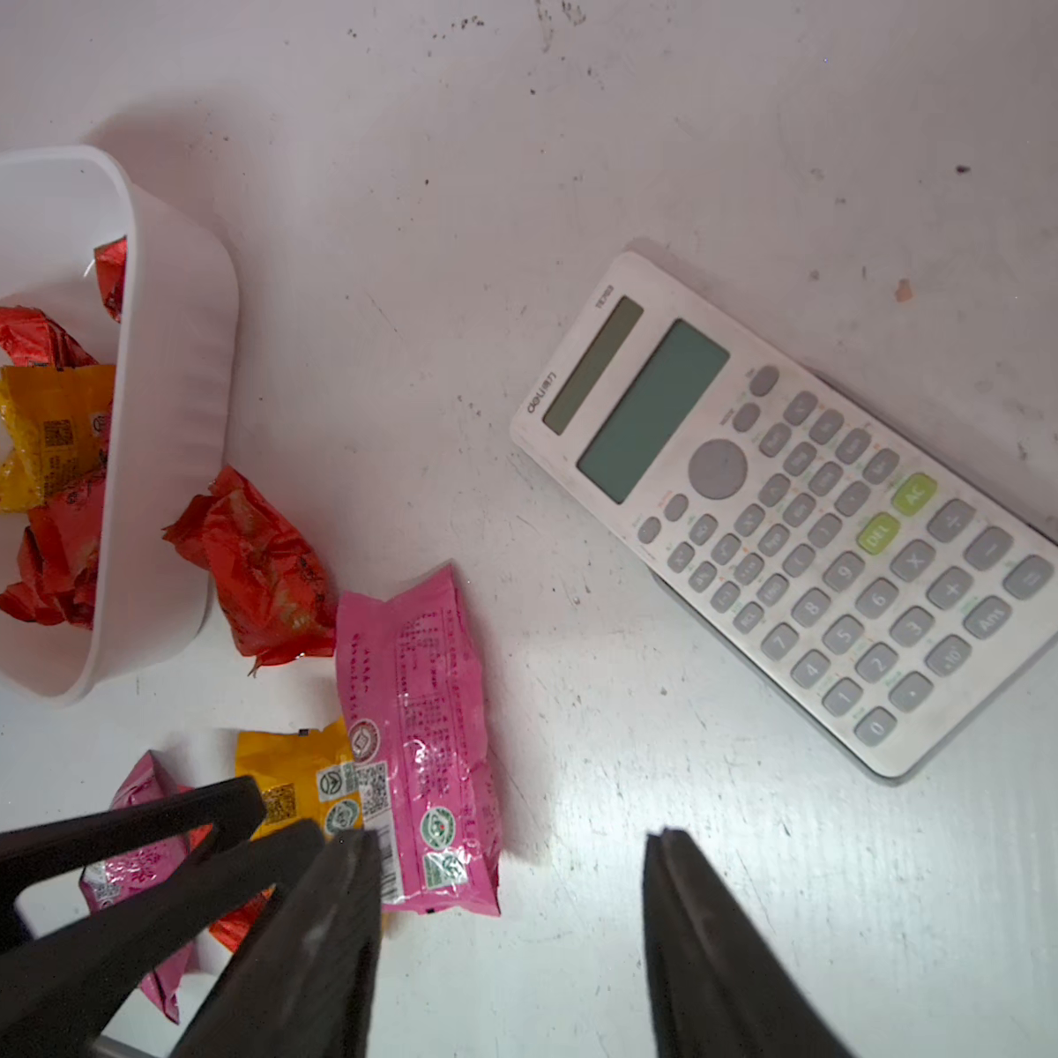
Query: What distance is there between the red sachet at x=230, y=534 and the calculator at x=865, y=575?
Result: 25.7 cm
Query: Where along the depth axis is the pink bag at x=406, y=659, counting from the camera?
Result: 23.7 cm
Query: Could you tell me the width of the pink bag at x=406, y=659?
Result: 5.2 cm
